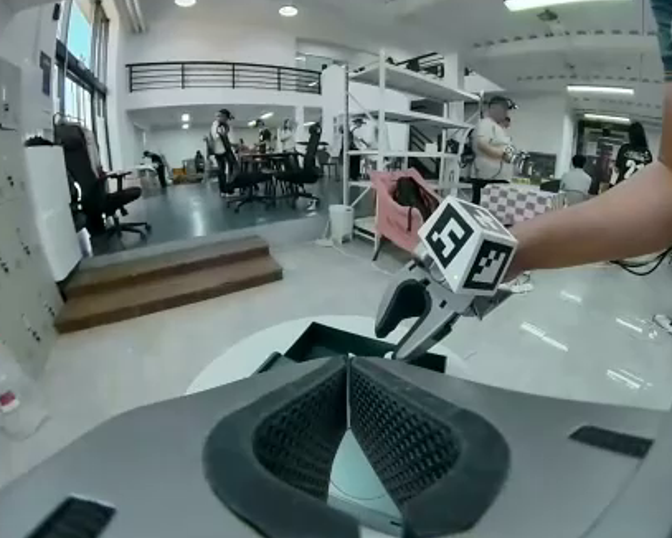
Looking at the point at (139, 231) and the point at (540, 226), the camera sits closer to the point at (540, 226).
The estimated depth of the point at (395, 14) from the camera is 215 centimeters.
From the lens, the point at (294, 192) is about 372 centimeters away.
